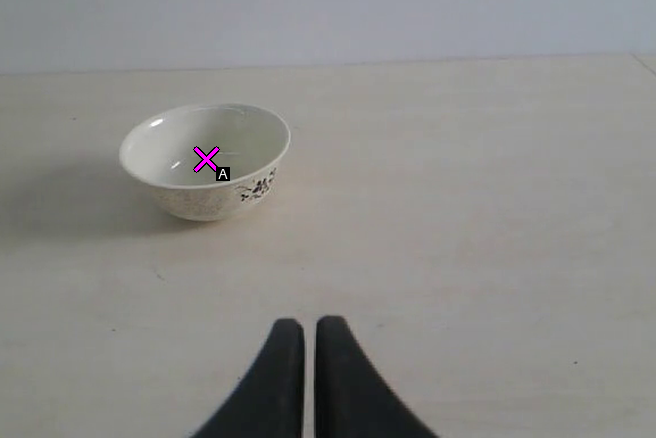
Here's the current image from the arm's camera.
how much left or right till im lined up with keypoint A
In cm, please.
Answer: 8.5 left
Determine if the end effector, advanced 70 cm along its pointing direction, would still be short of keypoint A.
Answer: no
